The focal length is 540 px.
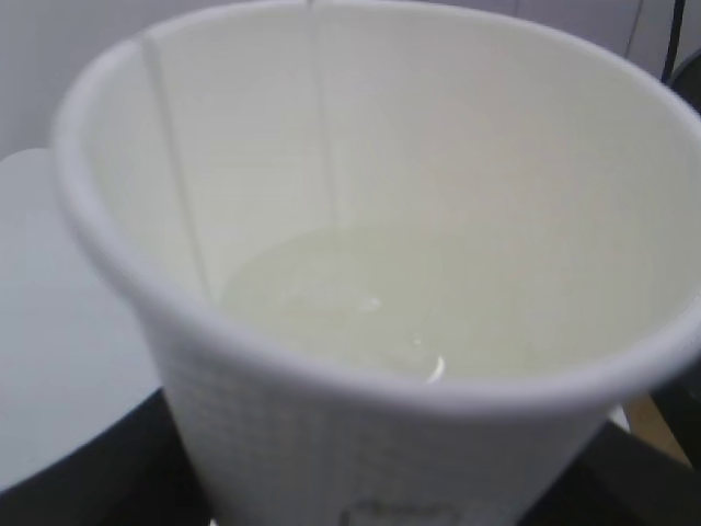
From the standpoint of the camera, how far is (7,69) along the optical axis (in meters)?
0.509

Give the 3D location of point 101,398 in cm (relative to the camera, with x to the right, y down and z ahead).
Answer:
(-15.6, 9.6, 33.9)

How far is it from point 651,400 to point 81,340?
372mm

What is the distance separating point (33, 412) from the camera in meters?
0.332

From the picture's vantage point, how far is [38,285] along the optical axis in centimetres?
41.6

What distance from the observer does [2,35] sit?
0.494m

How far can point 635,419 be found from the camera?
0.323m

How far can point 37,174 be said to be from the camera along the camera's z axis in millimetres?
542

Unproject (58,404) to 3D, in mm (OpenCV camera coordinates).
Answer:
(-180, 98, 335)

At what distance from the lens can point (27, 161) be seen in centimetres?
56.3

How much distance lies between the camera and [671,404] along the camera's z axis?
12.62 inches

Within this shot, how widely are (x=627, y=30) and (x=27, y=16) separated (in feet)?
2.177

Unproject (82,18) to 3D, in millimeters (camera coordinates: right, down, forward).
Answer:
(-252, -213, 511)

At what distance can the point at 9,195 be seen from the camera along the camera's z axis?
20.12 inches
